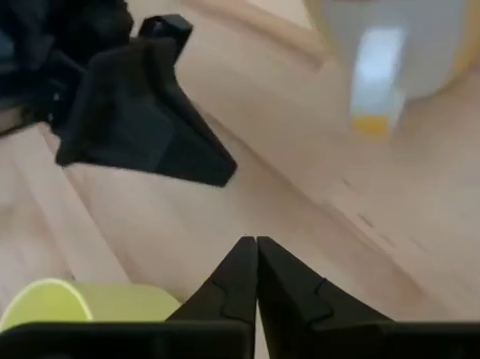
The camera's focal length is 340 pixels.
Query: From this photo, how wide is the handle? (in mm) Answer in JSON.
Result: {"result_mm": 16}
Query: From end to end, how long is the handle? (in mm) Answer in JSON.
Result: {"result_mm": 42}
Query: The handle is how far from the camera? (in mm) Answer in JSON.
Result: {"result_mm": 131}
